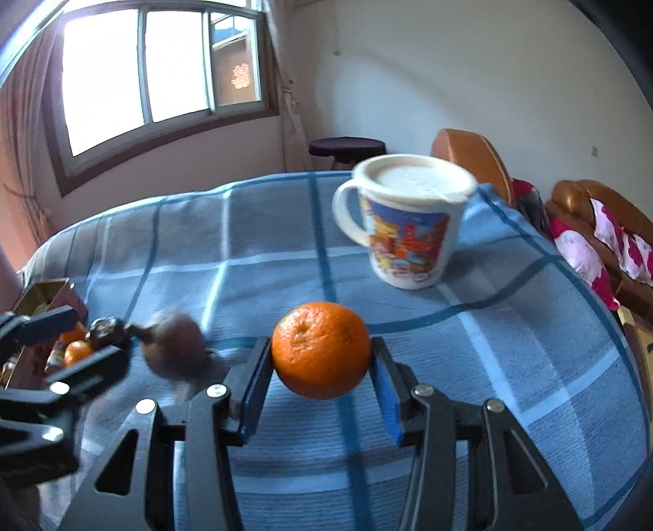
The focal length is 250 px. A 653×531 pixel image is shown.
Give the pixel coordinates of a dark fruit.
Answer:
(106, 330)

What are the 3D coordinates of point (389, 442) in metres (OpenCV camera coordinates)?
(0.040, 0.092, 0.115)

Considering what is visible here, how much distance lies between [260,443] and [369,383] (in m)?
0.08

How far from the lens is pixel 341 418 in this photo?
0.13 m

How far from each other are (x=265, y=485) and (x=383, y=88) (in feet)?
8.03

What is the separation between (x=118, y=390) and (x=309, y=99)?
2.59 meters

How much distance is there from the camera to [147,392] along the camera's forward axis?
13.6 centimetres

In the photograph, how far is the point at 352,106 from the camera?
74.27 inches

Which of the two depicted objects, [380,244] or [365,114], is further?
[365,114]

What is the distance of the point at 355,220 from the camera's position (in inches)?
9.95

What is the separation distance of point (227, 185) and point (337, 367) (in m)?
0.28

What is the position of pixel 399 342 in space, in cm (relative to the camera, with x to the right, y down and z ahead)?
(5.8, 4.5, 16.9)

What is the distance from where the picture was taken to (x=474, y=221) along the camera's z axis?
8.62 inches

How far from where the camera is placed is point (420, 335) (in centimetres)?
17.0

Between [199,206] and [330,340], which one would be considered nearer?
[330,340]

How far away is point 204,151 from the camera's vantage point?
53.18 inches

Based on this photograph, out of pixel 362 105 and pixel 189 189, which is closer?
pixel 189 189

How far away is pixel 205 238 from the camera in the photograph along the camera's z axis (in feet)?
0.86
